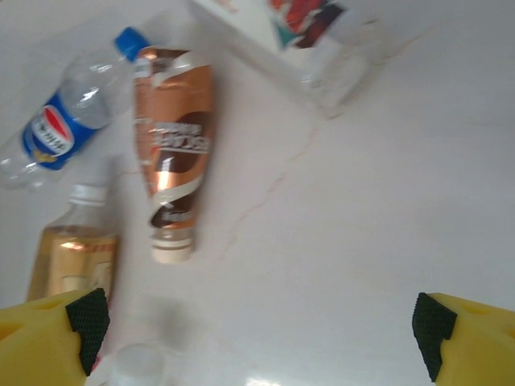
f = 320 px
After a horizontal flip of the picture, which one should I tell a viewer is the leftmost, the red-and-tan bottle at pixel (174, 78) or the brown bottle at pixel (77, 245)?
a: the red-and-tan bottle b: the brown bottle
a
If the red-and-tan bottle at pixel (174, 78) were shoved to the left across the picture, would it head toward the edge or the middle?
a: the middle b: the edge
b
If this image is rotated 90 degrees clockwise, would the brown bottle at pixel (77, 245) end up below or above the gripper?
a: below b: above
b
